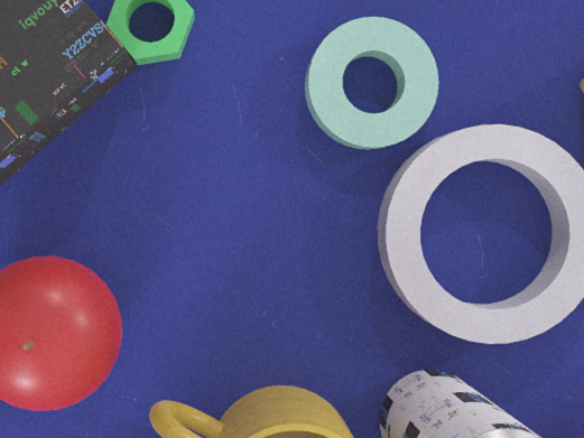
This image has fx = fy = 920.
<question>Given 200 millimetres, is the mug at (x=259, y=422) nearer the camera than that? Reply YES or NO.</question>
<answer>NO</answer>
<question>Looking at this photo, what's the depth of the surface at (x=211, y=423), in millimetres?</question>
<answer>Approx. 457 millimetres</answer>
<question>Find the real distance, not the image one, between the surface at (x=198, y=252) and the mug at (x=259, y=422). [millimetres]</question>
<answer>Approx. 104 millimetres</answer>
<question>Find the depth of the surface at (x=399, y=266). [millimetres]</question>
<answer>Approx. 463 millimetres</answer>
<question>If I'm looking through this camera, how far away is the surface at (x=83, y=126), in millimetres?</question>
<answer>Approx. 472 millimetres</answer>
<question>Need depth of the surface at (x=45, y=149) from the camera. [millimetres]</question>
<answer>Approx. 470 millimetres</answer>
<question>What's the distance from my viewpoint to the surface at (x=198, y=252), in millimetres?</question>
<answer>Approx. 478 millimetres</answer>
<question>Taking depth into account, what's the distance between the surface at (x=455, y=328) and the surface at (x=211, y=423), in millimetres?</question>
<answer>Approx. 131 millimetres</answer>
